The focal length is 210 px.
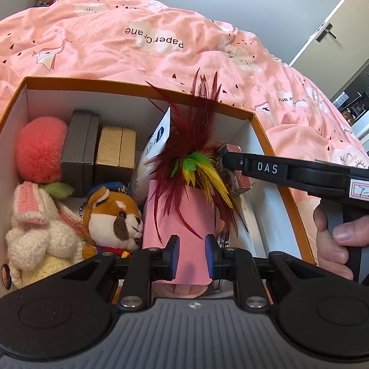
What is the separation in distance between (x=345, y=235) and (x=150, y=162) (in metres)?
0.182

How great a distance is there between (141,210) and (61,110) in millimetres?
150

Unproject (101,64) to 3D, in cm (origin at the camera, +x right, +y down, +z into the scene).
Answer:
(-16.8, -23.9, 35.1)

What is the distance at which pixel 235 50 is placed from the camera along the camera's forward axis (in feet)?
2.242

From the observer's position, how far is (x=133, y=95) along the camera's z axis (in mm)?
216

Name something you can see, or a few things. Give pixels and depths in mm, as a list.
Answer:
- orange cardboard box [135,91]: 213 mm
- pink pompom [40,147]: 174 mm
- red panda plush [113,218]: 187 mm
- knitted rabbit [40,226]: 138 mm
- gold box [115,150]: 224 mm
- white tube [156,147]: 203 mm

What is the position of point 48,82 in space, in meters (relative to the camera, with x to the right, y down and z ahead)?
(-0.143, -0.106, 0.168)

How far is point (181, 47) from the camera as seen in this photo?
1.629ft

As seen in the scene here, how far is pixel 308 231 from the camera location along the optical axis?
0.913 ft

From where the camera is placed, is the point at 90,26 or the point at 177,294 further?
the point at 90,26

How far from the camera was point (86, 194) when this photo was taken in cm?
22.8

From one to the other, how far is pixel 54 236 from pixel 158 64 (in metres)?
0.441

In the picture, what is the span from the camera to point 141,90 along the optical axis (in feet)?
0.697

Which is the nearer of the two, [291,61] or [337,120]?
[337,120]

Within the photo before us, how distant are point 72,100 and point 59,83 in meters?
0.027

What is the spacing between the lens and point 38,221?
13.2 centimetres

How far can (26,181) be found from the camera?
17.9 cm
